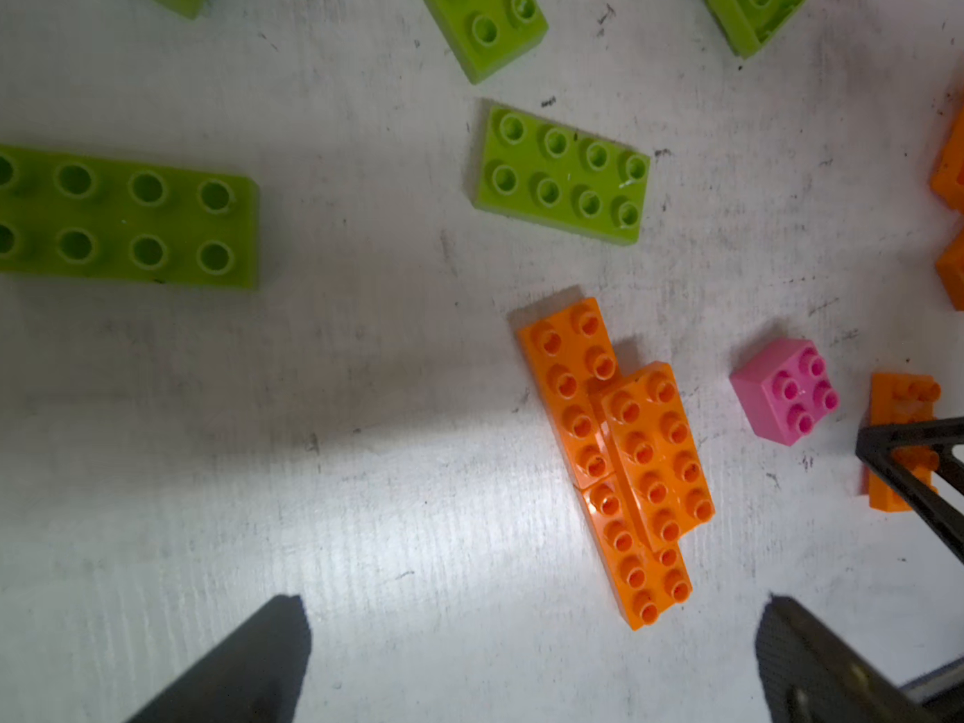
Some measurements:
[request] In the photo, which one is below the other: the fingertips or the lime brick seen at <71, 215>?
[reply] The fingertips.
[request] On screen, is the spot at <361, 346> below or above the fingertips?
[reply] Above.
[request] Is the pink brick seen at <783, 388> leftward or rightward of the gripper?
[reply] Right.
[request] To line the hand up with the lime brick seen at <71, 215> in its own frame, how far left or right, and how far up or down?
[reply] 12.3 cm to the left / 6.4 cm up.
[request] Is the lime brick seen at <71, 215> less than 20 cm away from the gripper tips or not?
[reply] Yep.
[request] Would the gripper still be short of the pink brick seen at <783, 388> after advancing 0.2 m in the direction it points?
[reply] Nope.
